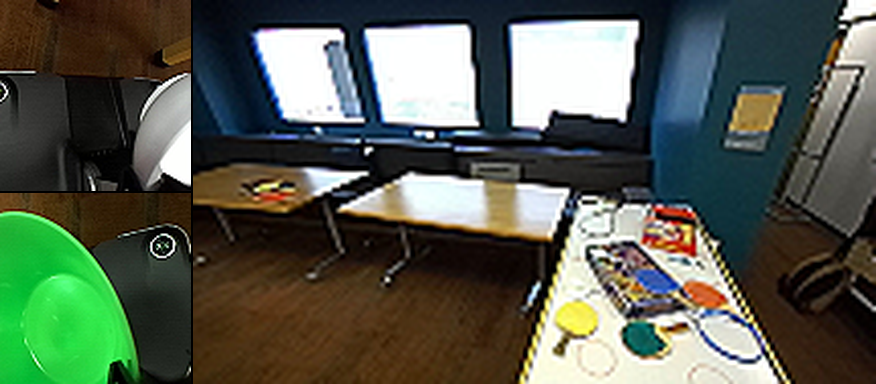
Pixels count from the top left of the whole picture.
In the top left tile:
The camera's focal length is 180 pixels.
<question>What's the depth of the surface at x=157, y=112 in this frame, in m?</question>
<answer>0.125 m</answer>
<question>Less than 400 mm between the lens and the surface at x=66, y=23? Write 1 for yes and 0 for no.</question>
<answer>0</answer>
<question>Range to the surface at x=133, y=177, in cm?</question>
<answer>11.6 cm</answer>
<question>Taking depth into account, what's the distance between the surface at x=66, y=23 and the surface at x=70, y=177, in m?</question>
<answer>0.678 m</answer>
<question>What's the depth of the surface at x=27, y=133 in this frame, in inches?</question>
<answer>18.5 in</answer>
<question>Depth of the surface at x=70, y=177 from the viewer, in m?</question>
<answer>0.446 m</answer>
